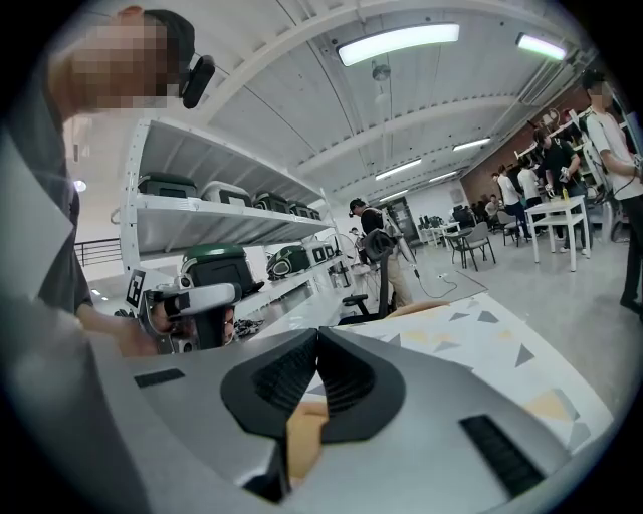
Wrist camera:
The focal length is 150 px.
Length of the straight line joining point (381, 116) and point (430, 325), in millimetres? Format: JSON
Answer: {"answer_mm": 2876}
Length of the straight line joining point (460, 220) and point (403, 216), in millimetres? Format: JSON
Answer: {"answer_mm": 1934}
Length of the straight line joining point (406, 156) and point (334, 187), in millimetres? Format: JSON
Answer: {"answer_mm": 2185}
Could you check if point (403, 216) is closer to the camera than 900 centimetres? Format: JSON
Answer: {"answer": true}
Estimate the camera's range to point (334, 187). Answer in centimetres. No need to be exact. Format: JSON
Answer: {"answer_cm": 420}
